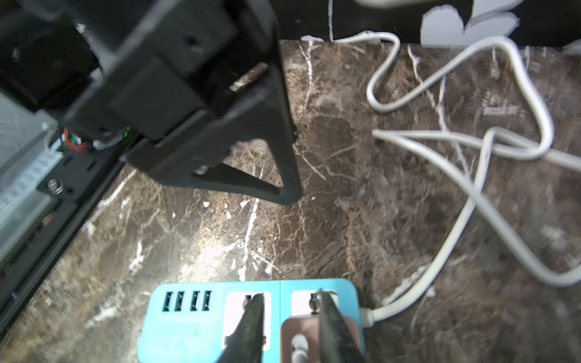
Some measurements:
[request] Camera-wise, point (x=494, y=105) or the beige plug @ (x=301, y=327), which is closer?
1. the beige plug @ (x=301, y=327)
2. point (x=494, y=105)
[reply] 1
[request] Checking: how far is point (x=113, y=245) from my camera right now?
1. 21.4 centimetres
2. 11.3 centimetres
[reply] 1
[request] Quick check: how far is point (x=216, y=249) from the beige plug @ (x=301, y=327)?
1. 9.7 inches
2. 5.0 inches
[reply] 2
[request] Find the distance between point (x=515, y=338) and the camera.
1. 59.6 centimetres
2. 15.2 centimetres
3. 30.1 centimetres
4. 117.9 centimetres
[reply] 2
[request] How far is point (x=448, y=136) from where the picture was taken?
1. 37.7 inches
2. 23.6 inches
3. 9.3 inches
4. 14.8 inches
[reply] 3
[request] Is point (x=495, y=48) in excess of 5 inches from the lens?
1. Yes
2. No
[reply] 1
